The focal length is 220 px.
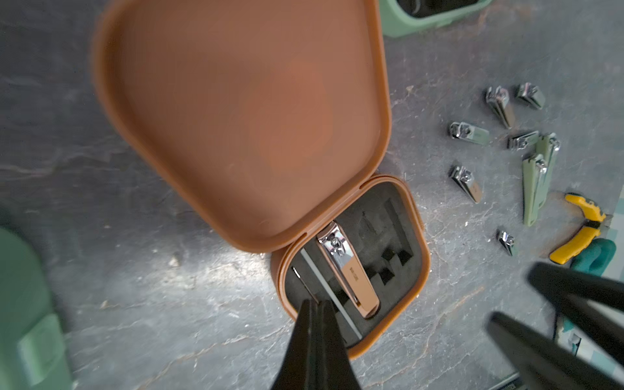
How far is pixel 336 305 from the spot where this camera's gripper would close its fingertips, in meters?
0.063

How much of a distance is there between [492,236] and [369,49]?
0.234 m

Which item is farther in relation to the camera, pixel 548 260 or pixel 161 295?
pixel 548 260

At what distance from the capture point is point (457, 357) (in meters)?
0.259

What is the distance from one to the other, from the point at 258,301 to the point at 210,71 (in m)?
0.124

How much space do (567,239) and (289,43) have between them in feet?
1.565

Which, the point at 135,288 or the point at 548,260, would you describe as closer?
the point at 135,288

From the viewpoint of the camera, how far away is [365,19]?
0.122 metres

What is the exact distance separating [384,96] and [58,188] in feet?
0.560

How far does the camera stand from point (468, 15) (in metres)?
0.168

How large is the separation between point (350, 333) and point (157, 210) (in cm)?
14.8

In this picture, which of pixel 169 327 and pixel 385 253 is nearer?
pixel 169 327

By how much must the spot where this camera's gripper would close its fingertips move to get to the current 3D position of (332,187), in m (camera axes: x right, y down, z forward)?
(0.012, -0.052, 0.039)

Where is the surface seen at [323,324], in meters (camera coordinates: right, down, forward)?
(0.003, 0.045, 0.077)

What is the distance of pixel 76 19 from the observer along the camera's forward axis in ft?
0.277

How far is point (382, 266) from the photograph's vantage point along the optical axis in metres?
0.164

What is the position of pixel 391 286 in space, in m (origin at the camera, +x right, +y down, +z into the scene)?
(0.060, 0.070, 0.169)

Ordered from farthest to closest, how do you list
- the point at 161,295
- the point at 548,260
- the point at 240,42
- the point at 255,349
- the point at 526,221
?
the point at 548,260 → the point at 526,221 → the point at 255,349 → the point at 161,295 → the point at 240,42

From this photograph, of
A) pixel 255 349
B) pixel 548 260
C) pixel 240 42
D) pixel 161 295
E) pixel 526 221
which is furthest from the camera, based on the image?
pixel 548 260

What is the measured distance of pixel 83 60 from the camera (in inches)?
3.44

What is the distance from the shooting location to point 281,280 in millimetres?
130

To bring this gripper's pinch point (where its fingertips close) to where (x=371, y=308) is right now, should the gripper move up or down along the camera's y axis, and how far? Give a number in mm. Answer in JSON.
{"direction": "down", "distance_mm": 33}

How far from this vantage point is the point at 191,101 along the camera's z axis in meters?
0.097

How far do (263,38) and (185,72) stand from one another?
3.7 cm

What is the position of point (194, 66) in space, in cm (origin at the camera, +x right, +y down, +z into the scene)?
(-5.1, -4.9, 9.3)

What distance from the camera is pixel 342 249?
0.141m

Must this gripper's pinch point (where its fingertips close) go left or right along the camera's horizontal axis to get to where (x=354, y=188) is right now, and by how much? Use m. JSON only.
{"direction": "right", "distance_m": 0.025}
